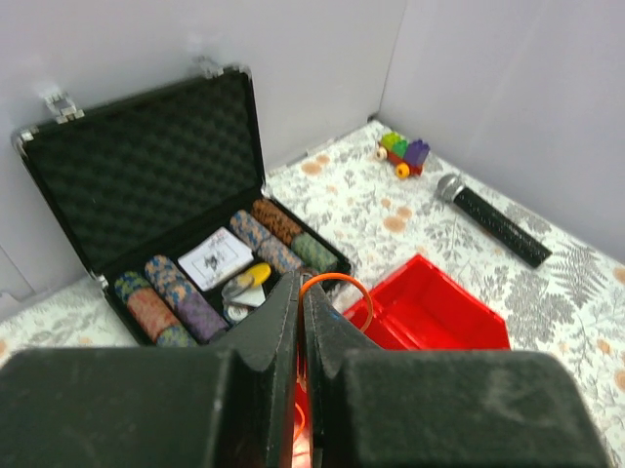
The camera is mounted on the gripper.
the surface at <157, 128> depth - 48.3 cm.
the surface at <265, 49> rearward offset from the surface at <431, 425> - 54.9 cm.
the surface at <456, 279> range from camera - 61.9 cm.
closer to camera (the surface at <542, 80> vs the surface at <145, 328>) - The surface at <145, 328>.
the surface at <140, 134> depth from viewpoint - 46.9 cm.
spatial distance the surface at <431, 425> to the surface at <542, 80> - 81.0 cm.
